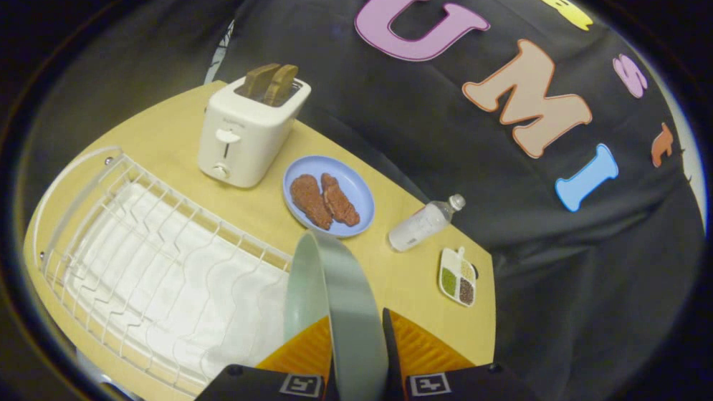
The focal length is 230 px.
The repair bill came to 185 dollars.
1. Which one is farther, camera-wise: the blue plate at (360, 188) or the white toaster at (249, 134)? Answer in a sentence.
Seen from the camera, of the blue plate at (360, 188) and the white toaster at (249, 134) the further one is the blue plate.
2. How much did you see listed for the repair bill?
185 dollars
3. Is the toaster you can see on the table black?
No, the toaster is white.
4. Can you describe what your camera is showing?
A gripper holds a pale green dish over a yellow table with a wire dish rack, an appliance, a plate of food, a bottle and a small sectioned dish, with colorful letters on a dark cloth behind.
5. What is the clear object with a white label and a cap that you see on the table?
It is a plastic bottle.
